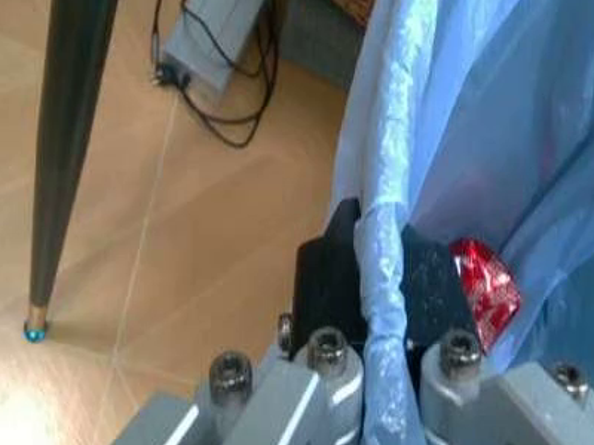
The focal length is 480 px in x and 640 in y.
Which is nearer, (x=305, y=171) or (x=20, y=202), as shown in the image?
(x=20, y=202)

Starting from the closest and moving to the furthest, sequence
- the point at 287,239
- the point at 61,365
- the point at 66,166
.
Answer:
1. the point at 66,166
2. the point at 61,365
3. the point at 287,239

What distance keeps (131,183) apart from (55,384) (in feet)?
0.962

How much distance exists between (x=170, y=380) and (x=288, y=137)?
1.539 ft

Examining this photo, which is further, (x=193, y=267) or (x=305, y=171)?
(x=305, y=171)

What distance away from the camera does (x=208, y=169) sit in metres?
0.980

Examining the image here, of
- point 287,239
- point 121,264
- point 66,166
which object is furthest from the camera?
point 287,239

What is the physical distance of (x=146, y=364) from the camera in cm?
81.6

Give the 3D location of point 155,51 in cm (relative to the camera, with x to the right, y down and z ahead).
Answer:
(-29.3, -26.7, 102.7)

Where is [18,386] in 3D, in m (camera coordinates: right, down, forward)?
(-0.414, 0.184, 0.742)

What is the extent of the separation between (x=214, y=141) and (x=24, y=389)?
0.472 metres

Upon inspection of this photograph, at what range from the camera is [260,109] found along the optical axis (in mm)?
1075

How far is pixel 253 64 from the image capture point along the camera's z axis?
110.6 cm

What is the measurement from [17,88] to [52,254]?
405 millimetres

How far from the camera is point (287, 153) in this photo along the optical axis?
1061 millimetres

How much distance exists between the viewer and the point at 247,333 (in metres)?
0.896

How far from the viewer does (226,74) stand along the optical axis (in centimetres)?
102.7

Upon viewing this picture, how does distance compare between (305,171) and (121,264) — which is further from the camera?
(305,171)

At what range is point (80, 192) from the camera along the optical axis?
2.868 feet

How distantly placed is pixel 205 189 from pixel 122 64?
0.254 metres

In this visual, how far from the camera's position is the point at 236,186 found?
99.0cm

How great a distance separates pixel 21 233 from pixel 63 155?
400mm

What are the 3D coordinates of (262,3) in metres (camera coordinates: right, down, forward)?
(-0.078, -0.377, 1.122)
